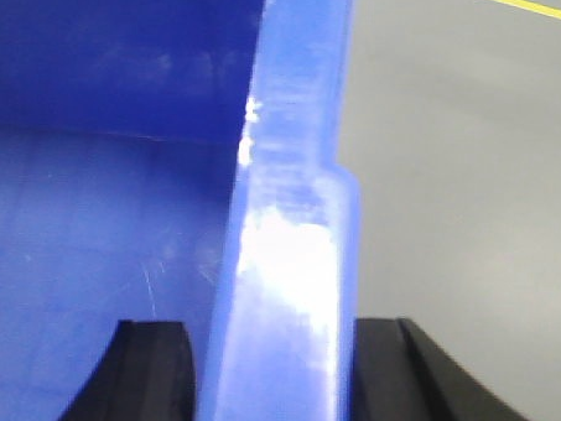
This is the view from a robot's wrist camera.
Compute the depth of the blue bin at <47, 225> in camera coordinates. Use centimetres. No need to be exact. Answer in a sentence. Along the camera's viewing axis, the blue bin at <47, 225> is 29 cm out.
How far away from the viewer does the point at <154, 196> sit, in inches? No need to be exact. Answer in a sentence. From the viewpoint of this photo, the point at <154, 196> is 12 in away.
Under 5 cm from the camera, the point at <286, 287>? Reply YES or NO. NO
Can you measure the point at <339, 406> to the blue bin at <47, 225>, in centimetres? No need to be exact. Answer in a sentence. The segment joining the point at <339, 406> and the blue bin at <47, 225> has a length of 23 cm.
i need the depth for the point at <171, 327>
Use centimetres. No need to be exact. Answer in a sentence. The point at <171, 327> is at a depth of 11 cm.
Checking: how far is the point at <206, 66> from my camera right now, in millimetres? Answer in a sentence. Along the camera's viewing axis, the point at <206, 66> is 255 mm out.
